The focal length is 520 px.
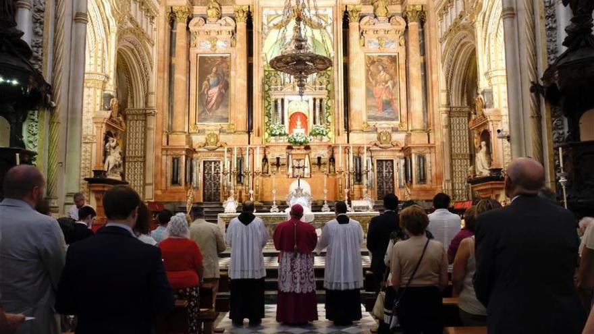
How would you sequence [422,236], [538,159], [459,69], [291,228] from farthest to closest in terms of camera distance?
1. [459,69]
2. [538,159]
3. [291,228]
4. [422,236]

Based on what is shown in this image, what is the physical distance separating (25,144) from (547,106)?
379 inches

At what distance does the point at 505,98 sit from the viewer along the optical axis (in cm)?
1498

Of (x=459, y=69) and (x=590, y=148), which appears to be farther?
(x=459, y=69)

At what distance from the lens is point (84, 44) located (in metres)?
11.5

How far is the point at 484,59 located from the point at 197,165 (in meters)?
11.2

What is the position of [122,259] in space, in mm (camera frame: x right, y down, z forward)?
(-885, 469, 2643)

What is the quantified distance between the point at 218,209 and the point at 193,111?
4.36 meters

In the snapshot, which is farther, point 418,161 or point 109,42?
point 418,161

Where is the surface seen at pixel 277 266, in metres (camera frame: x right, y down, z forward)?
(-0.39, 1.95, 10.23)

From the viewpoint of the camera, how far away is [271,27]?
2150cm

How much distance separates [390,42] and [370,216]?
9.77 metres

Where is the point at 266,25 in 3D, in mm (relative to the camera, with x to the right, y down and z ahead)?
(-1267, -5848, 21484)

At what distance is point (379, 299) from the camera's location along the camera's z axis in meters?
5.40

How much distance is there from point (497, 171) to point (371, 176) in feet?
23.7

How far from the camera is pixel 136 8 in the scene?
18.3 m

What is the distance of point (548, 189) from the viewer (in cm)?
475

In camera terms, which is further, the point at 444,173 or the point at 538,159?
the point at 444,173

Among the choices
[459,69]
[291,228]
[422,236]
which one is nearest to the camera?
[422,236]

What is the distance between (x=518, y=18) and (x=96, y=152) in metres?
11.5

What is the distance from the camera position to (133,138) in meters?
19.6

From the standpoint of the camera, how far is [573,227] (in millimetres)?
2756

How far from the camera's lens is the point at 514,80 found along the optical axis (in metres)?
10.7
